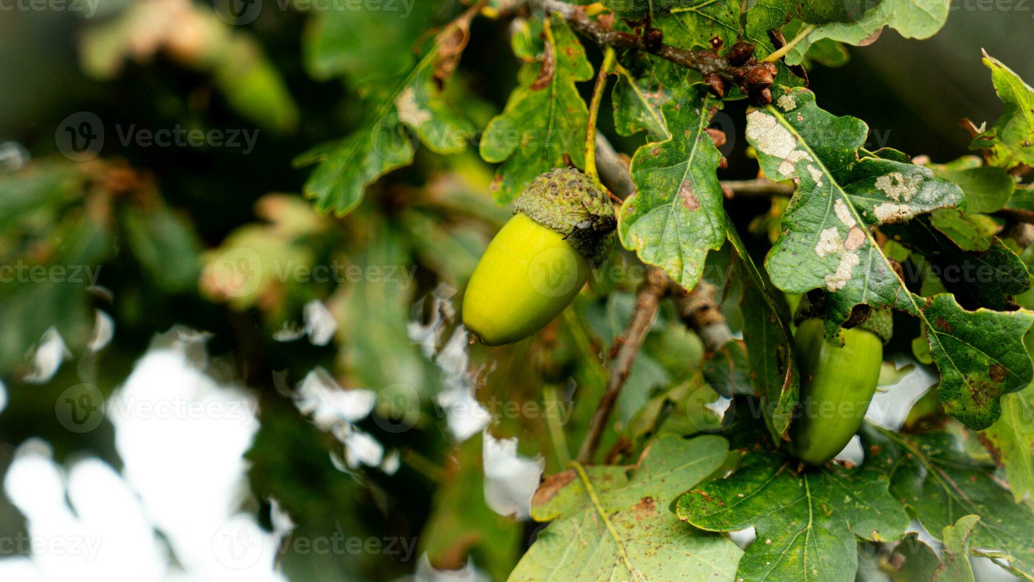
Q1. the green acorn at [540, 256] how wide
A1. about 1.5 centimeters

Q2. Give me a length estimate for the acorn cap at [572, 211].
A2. about 1.6 centimeters

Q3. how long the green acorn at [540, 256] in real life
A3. about 3.0 centimeters

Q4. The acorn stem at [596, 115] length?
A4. about 2.2 centimeters

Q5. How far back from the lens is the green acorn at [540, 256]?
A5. about 15.8 centimeters

